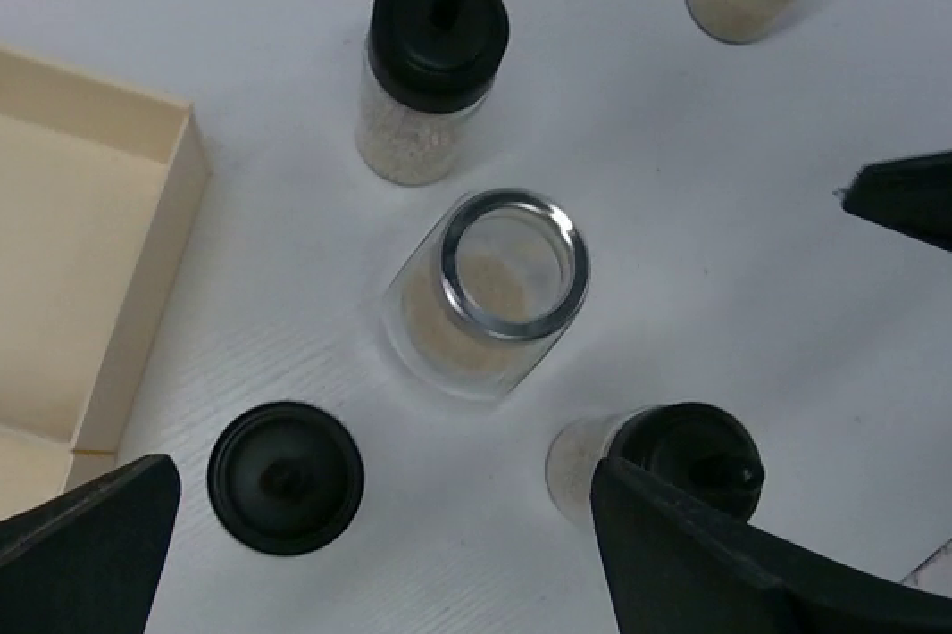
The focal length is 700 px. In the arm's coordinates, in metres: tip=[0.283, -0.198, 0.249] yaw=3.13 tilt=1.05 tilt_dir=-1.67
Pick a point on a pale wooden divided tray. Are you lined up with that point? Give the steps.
Pale wooden divided tray: pixel (45, 254)
Going straight down, the gripper lands at: (350, 484)
Error right in the image ≈ -0.159 m
Error up in the image ≈ 0.123 m
Image right, in the arm's axes = (cos(yaw), sin(yaw)) = (cos(3.13), sin(3.13)) = (-1.000, 0.012)
Image up, in the arm's axes = (-sin(yaw), cos(yaw)) = (-0.012, -1.000)
Move = error right * image right + error up * image up = -0.159 * (-1.000, 0.012) + 0.123 * (-0.012, -1.000) = (0.158, -0.125) m
Goal = tip + move = (0.283, -0.198) + (0.158, -0.125) = (0.441, -0.323) m
Distance to move = sqrt(0.158^2 + (-0.125)^2) = 0.201 m
Lined up (within 0.02 m)? 0.201 >= 0.02, so no
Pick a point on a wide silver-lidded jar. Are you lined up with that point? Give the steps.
Wide silver-lidded jar: pixel (506, 295)
Going straight down, the gripper lands at: (350, 484)
Error right in the image ≈ 0.068 m
Error up in the image ≈ 0.084 m
Image right, in the arm's axes = (cos(yaw), sin(yaw)) = (cos(3.13), sin(3.13)) = (-1.000, 0.012)
Image up, in the arm's axes = (-sin(yaw), cos(yaw)) = (-0.012, -1.000)
Move = error right * image right + error up * image up = 0.068 * (-1.000, 0.012) + 0.084 * (-0.012, -1.000) = (-0.069, -0.083) m
Goal = tip + move = (0.283, -0.198) + (-0.069, -0.083) = (0.214, -0.281) m
Distance to move = sqrt((-0.069)^2 + (-0.083)^2) = 0.108 m
Lined up (within 0.02 m)? 0.108 >= 0.02, so no
